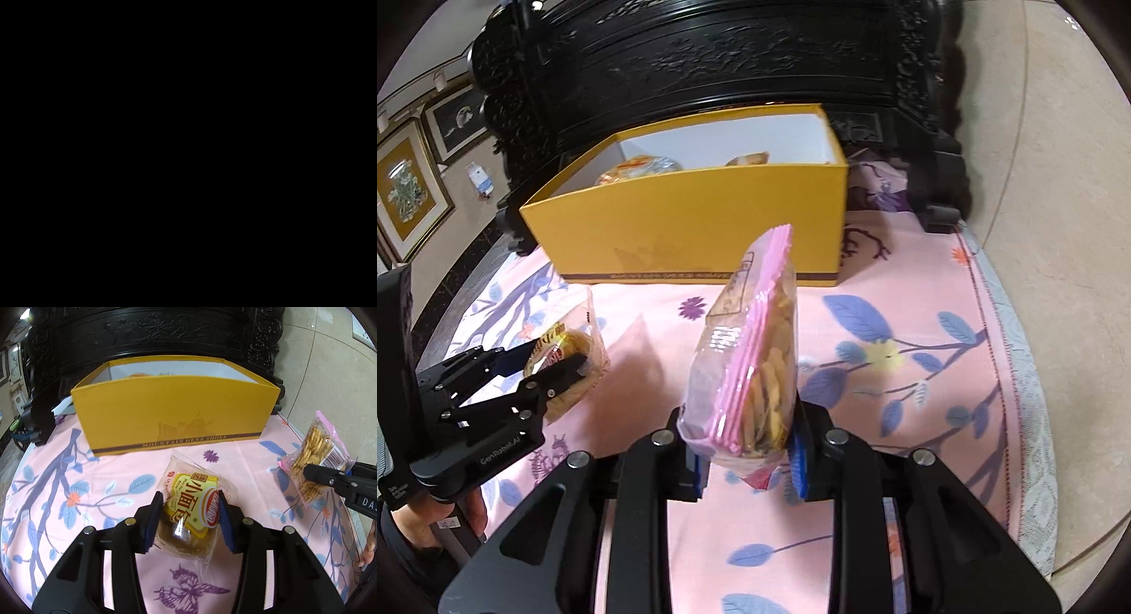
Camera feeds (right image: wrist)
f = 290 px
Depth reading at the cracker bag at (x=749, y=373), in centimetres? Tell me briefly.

Looks like 7.5 cm.

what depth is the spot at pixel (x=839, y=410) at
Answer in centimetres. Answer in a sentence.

I'd say 18.7 cm.

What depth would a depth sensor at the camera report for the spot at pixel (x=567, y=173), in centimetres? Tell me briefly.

29.1 cm from the camera.

